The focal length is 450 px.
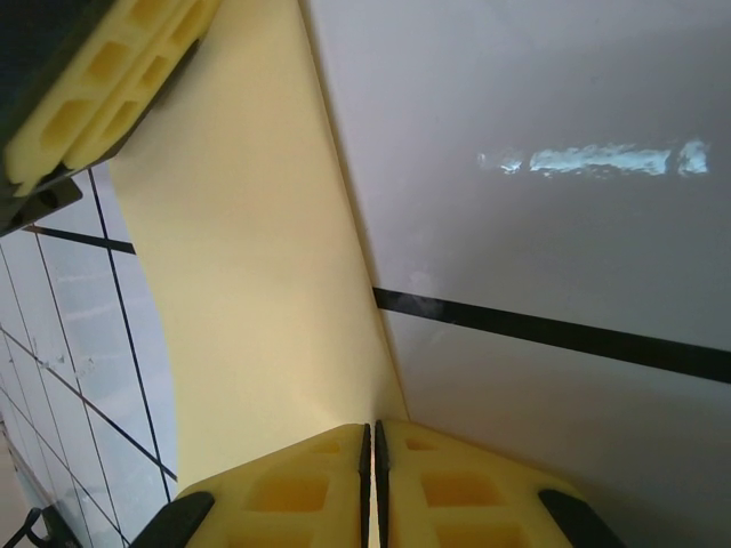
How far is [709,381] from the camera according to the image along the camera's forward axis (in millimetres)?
53

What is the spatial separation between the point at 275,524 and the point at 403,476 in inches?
0.78

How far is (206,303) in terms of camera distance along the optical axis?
0.417ft

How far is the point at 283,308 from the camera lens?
10.3 centimetres

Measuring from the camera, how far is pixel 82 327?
22.2cm

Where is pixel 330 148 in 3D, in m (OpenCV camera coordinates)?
(-0.006, -0.024, 0.083)

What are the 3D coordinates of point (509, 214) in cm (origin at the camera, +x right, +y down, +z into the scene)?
(2.1, -0.9, 6.4)

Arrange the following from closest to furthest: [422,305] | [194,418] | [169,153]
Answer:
[422,305]
[169,153]
[194,418]

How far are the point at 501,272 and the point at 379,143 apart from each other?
29 mm

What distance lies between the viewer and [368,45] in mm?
72

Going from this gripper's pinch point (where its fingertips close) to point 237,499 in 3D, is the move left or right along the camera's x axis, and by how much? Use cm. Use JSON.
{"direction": "left", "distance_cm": 2.0}

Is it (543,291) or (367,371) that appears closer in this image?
(543,291)

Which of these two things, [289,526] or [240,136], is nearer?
[289,526]

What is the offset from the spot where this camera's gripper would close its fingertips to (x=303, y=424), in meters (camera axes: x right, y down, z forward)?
(-0.017, 0.002, 0.019)

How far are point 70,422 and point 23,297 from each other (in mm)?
91

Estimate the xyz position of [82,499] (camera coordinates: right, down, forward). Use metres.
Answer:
(-0.223, 0.175, 0.353)

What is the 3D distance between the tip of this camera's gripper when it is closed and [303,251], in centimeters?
4.3

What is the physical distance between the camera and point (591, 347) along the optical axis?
62mm

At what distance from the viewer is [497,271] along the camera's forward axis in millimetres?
68

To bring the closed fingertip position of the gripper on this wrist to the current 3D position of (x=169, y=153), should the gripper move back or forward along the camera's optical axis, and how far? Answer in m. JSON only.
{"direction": "forward", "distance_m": 0.026}

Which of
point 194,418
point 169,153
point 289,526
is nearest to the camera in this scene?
point 289,526

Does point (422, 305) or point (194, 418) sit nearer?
point (422, 305)

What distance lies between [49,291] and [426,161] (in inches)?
10.15

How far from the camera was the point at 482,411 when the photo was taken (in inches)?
3.01

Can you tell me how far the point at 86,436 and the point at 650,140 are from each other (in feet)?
1.098

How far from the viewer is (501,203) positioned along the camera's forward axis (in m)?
0.065

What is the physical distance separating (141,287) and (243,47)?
4.02 inches
